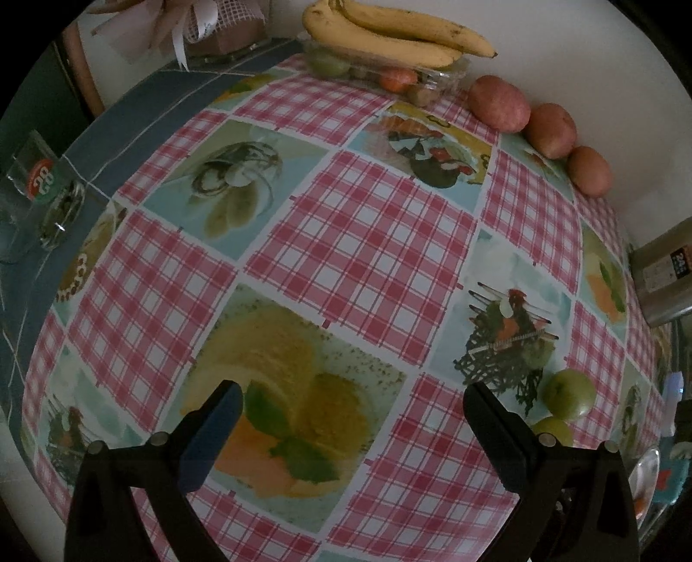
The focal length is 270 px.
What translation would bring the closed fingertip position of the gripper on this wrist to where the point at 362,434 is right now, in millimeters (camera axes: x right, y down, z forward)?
(7, 38, 7)

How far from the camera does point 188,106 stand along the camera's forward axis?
197 millimetres

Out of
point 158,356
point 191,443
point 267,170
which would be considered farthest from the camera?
point 267,170

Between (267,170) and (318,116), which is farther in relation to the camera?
(318,116)

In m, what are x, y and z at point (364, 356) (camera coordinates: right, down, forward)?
(0.008, 0.030, 0.149)

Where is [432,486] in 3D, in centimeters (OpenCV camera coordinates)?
(5.1, 11.3, 13.1)

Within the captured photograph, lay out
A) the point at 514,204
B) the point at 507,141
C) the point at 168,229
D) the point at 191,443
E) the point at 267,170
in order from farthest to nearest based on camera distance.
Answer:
the point at 507,141 > the point at 514,204 > the point at 267,170 > the point at 168,229 > the point at 191,443

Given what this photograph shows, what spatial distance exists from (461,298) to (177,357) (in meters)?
0.186

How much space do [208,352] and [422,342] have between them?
0.128 meters

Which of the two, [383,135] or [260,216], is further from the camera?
[383,135]

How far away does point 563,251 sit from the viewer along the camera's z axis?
19.2 cm

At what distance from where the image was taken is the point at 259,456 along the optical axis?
0.126 metres

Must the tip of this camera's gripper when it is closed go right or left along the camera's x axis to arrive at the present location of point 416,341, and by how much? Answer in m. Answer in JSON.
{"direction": "right", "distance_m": 0.040}

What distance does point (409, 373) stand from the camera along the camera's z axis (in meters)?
0.150

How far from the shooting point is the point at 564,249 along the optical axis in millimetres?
193

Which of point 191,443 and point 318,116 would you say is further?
point 318,116

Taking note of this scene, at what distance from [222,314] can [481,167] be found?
0.813 ft

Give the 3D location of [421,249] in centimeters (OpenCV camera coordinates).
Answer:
(4.8, -3.7, 17.2)

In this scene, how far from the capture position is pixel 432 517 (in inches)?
4.90

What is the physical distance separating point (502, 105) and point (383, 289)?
0.858 feet

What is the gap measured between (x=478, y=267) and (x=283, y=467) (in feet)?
0.597

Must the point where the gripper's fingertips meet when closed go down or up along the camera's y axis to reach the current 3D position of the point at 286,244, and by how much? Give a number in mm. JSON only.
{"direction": "up", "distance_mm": 72}

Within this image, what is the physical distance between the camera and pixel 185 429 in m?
0.066

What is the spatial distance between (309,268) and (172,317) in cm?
9.4

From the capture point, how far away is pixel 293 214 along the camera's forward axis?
16.9cm

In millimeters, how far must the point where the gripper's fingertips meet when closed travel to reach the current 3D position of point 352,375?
16

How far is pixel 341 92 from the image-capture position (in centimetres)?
21.5
